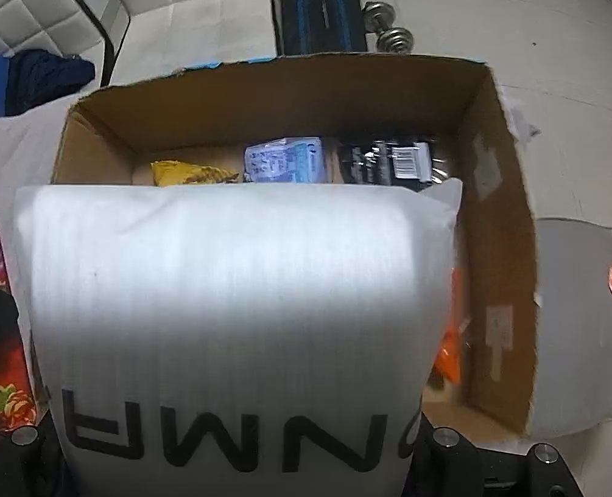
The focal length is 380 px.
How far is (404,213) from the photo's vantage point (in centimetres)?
7.0

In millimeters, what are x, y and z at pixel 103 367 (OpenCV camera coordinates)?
(-35, 21, 56)

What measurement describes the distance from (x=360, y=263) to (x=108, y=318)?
0.045m

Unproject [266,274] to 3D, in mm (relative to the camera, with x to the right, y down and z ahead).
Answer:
(-7, 4, 63)

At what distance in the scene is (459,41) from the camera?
4.010ft

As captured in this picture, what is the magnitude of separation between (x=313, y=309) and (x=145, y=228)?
0.032 metres

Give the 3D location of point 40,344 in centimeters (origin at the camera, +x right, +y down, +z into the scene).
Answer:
(-4.9, 1.8, 5.6)

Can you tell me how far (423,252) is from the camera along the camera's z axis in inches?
2.68

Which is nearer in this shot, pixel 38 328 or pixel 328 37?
pixel 38 328

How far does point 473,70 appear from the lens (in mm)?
236

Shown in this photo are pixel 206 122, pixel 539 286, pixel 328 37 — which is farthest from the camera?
pixel 328 37

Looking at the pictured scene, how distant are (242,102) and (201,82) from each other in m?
0.039

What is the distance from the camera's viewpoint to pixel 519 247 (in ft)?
0.717

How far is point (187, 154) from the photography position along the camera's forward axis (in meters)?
0.346

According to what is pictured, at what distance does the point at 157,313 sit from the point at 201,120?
0.282 m

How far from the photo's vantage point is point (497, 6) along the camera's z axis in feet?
4.169

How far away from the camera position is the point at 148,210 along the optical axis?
0.063m

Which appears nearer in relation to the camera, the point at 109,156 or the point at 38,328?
the point at 38,328

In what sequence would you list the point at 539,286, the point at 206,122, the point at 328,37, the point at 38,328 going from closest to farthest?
the point at 38,328 < the point at 539,286 < the point at 206,122 < the point at 328,37

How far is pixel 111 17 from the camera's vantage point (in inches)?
31.98

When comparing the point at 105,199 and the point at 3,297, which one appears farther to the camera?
the point at 3,297

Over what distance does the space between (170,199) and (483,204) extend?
26.7 centimetres

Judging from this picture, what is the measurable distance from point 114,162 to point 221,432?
326 mm
